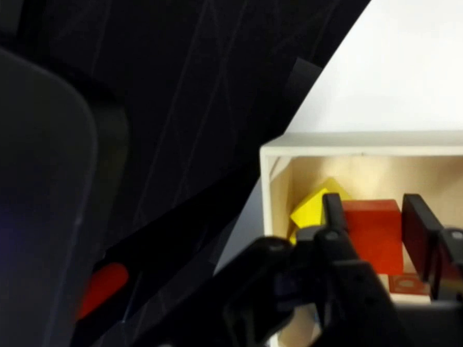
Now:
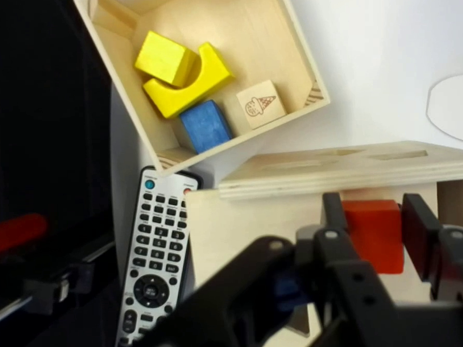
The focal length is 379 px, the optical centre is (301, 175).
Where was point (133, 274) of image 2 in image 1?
out of view
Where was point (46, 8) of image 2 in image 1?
out of view
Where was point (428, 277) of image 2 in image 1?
on the gripper
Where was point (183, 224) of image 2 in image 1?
out of view
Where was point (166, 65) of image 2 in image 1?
hidden
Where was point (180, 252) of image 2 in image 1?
out of view
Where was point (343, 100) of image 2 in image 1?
out of view
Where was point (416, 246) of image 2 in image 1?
on the gripper
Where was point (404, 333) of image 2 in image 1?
on the gripper
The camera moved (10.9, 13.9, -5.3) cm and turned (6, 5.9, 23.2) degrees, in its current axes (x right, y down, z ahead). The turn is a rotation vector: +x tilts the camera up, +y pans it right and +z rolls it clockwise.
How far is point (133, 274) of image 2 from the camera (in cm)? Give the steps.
In image 1: out of view, so can't triangulate
Depth ~ 31.6 cm
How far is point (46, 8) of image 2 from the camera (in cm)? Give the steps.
In image 1: out of view, so can't triangulate
Depth ~ 104.8 cm
